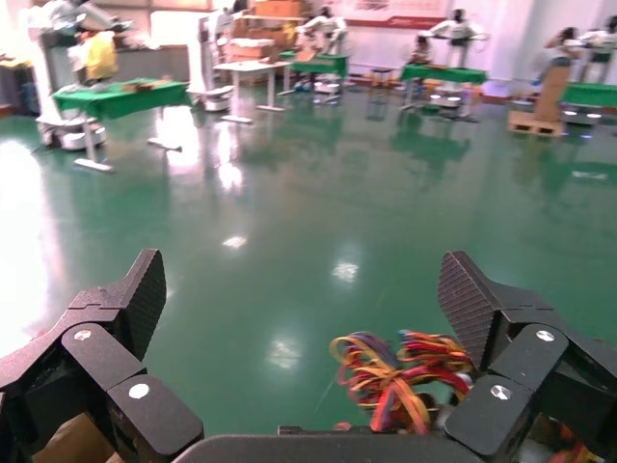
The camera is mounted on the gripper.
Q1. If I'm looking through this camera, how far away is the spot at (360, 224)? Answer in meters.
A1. Maybe 2.939 meters.

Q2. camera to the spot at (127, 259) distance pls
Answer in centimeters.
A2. 234.2 centimeters from the camera.

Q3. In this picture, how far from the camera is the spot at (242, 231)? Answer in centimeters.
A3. Its depth is about 272.0 centimeters.

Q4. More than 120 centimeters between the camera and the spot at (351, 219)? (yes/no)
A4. Yes

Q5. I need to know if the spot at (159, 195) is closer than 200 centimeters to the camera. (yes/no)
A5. No

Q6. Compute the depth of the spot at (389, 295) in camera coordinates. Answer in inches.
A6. Its depth is about 88.1 inches.

